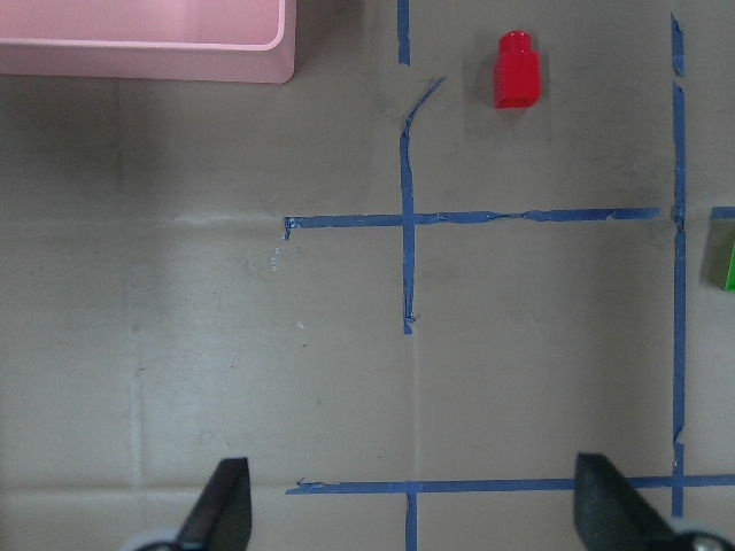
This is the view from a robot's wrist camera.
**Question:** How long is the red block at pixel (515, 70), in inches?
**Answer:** About 2.5 in, I think.

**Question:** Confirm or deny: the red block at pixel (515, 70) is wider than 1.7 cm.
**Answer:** yep

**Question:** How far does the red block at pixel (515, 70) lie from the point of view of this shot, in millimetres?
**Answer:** Around 434 mm.

